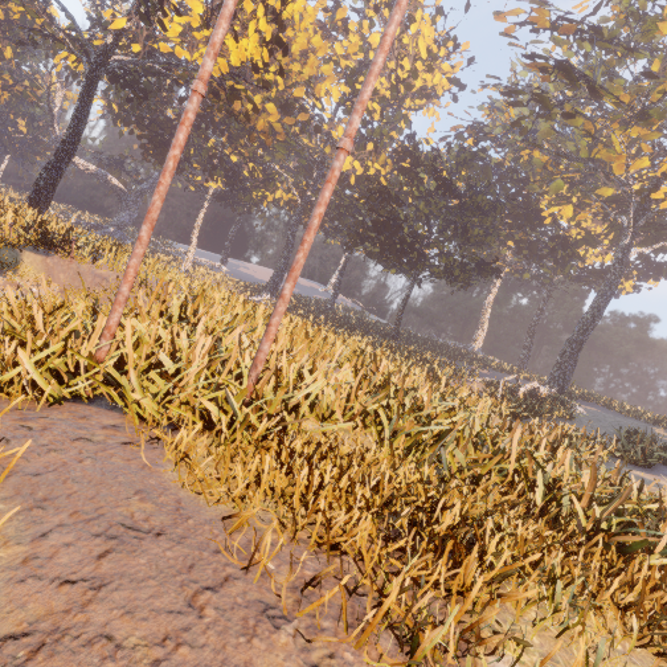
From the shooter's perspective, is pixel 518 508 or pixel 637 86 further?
pixel 637 86

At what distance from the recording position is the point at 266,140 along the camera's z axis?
108 feet

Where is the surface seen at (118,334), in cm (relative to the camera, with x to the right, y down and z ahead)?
(-326, 1, 624)

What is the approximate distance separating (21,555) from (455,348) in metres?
50.9

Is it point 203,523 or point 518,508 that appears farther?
point 518,508

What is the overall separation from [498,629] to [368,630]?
4.15 feet

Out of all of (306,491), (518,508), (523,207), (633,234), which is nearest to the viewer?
(306,491)

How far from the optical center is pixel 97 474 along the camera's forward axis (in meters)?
3.72

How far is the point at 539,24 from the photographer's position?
26431mm

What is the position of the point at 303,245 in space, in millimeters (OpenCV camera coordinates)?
(-411, -1163, 5628)

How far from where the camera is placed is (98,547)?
2797 mm

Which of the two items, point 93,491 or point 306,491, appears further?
point 306,491

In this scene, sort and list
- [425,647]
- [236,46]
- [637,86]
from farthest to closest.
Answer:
[637,86] > [236,46] > [425,647]

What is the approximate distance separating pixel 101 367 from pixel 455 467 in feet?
16.5

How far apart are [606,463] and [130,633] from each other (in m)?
17.6

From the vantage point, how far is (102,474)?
147 inches

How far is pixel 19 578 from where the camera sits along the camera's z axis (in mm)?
2448

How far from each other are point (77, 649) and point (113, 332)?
436cm

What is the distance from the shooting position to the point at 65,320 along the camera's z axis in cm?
753

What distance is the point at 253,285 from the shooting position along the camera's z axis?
5620 cm

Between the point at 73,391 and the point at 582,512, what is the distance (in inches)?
267

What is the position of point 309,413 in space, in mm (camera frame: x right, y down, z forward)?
(-396, 1243, 6512)

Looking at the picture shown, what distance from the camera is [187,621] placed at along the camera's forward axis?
8.04ft
